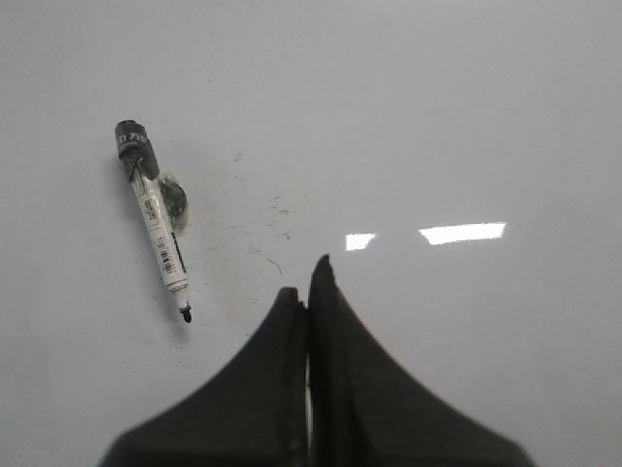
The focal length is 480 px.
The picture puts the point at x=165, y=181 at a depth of 324 mm.
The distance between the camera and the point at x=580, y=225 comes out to 328 mm.
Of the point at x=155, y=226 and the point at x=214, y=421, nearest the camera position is the point at x=214, y=421.
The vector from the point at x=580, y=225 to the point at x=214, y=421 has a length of 330 mm.
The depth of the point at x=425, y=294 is 327 mm.
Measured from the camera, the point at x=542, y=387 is 315 mm away.
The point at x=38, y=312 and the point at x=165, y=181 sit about 124 mm from each other.
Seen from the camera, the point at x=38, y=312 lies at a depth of 326 mm.
